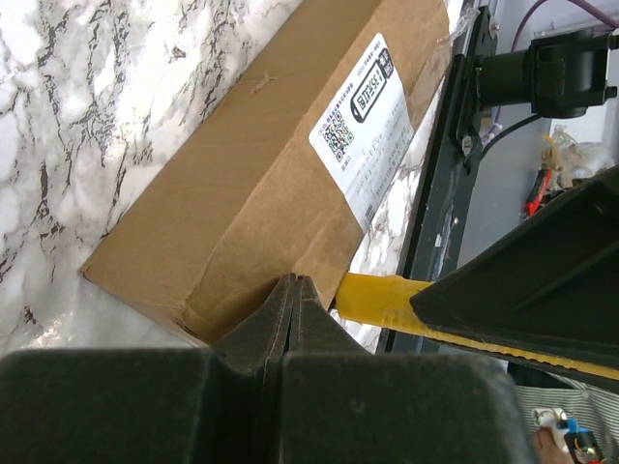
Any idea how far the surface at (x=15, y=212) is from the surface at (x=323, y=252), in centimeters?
It comes to 11.8 cm.
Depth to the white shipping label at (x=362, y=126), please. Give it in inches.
Depth: 6.9 in.
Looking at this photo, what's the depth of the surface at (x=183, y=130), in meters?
It's roughly 0.188 m from the lens.
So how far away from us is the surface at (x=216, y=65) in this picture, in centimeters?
Maybe 19.8 cm.
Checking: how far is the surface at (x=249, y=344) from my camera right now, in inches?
3.2 in from the camera.
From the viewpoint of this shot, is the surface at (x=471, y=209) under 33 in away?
Yes
